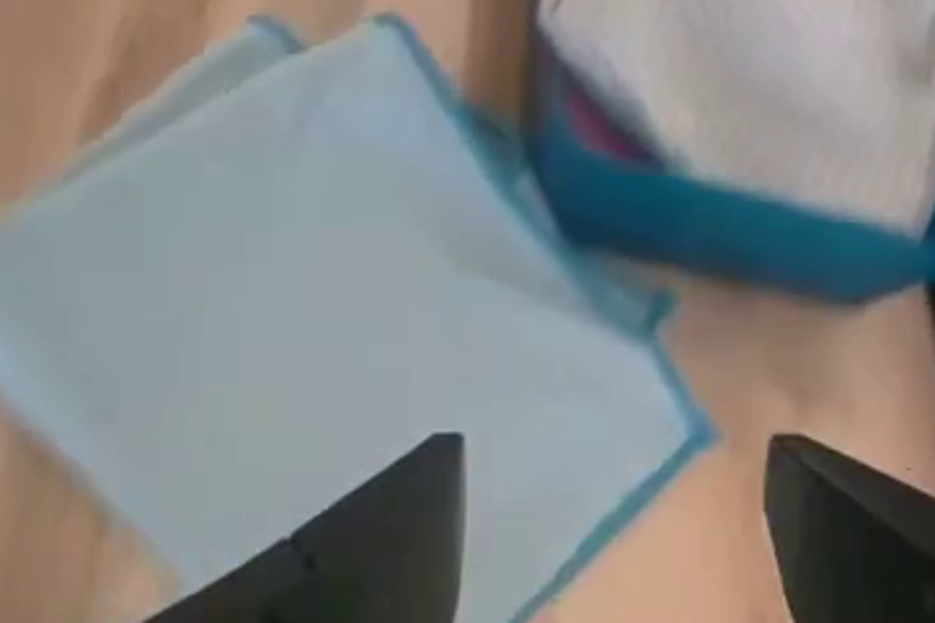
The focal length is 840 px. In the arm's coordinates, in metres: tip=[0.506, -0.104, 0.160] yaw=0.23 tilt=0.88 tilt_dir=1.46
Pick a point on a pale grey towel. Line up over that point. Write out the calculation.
Pale grey towel: pixel (758, 29)
Spot straight below the gripper: (364, 614)
Error right in the image ≈ 0.119 m
Error up in the image ≈ 0.214 m
Image right, in the arm's axes = (cos(yaw), sin(yaw)) = (cos(0.23), sin(0.23)) = (0.974, 0.228)
Image up, in the arm's axes = (-sin(yaw), cos(yaw)) = (-0.228, 0.974)
Move = error right * image right + error up * image up = 0.119 * (0.974, 0.228) + 0.214 * (-0.228, 0.974) = (0.067, 0.236) m
Goal = tip + move = (0.506, -0.104) + (0.067, 0.236) = (0.573, 0.132) m
Distance to move = sqrt(0.067^2 + 0.236^2) = 0.245 m
Already lined up (within 0.02 m)? 0.245 >= 0.02, so no
